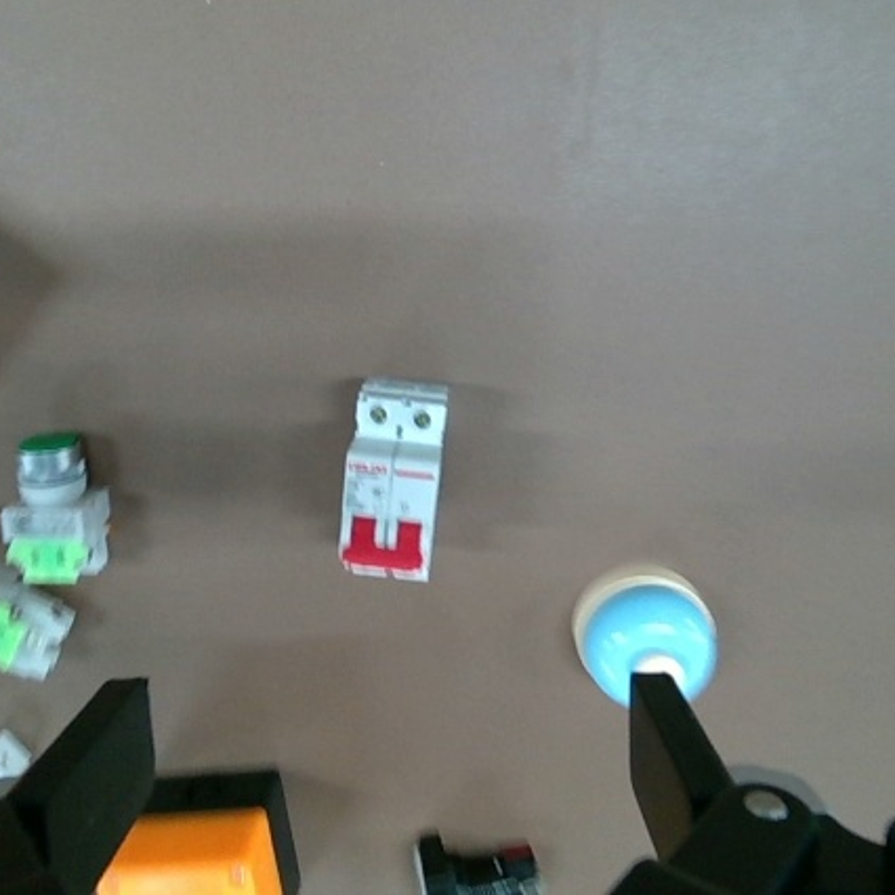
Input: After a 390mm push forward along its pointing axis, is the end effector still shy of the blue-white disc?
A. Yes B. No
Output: B
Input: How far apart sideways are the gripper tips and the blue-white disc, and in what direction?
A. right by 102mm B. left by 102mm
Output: A
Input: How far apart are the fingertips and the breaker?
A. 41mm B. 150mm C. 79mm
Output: B
